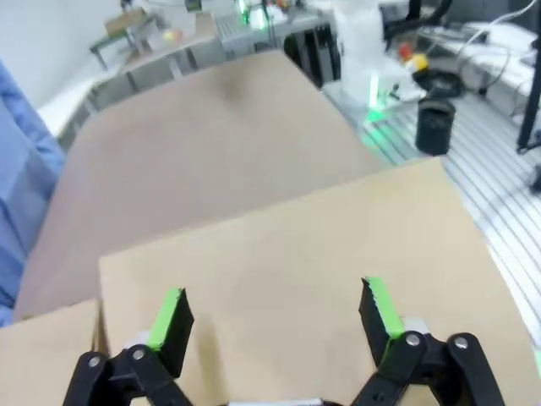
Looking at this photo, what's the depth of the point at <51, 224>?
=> Its depth is about 0.448 metres.
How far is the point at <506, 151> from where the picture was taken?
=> I'd say 0.514 metres.
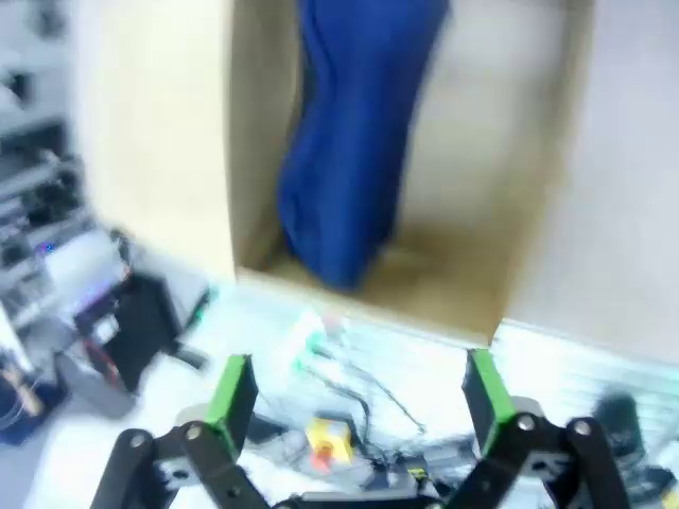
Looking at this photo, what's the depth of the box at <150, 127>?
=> Its depth is about 0.244 metres.
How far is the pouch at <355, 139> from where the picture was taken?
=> I'd say 0.183 metres.
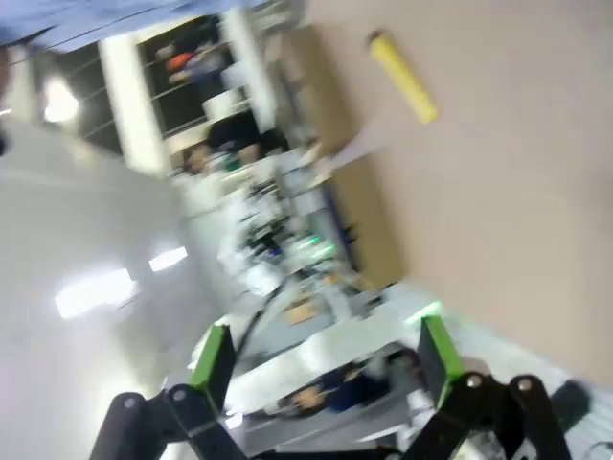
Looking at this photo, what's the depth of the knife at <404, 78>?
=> Its depth is about 0.367 metres.
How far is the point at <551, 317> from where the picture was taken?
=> I'd say 0.272 metres.
